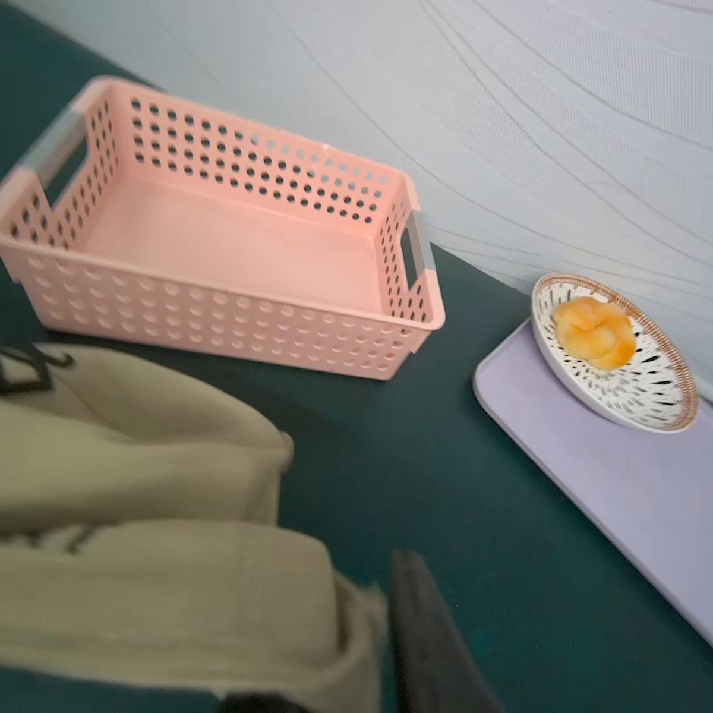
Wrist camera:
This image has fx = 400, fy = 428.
The fingertips would draw level with the pink perforated basket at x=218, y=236 after a forward move of 0.36 m.
The lateral move that lines the hand up with the pink perforated basket is 0.14 m left.
